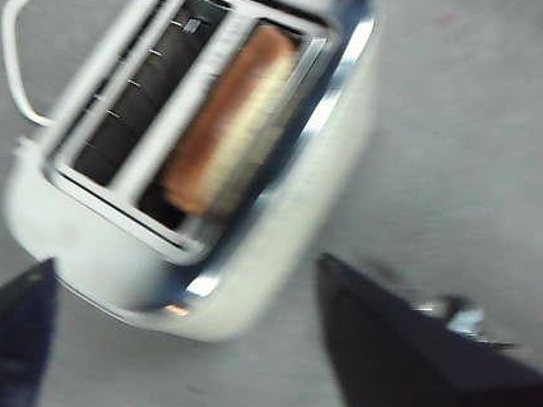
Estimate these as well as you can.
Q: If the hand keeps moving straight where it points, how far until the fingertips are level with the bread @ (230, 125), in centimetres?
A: 20.4 centimetres
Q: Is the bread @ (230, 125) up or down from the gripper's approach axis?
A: Down
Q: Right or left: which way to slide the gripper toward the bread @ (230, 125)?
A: Right
